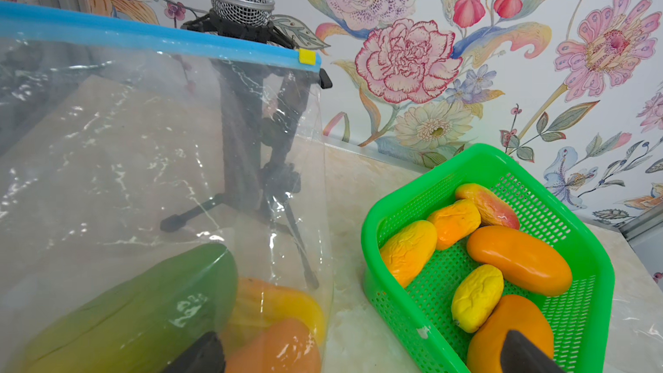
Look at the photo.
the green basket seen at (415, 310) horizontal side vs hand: right
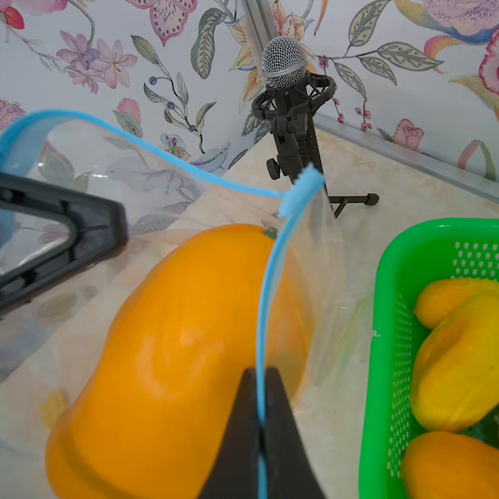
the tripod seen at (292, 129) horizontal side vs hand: right
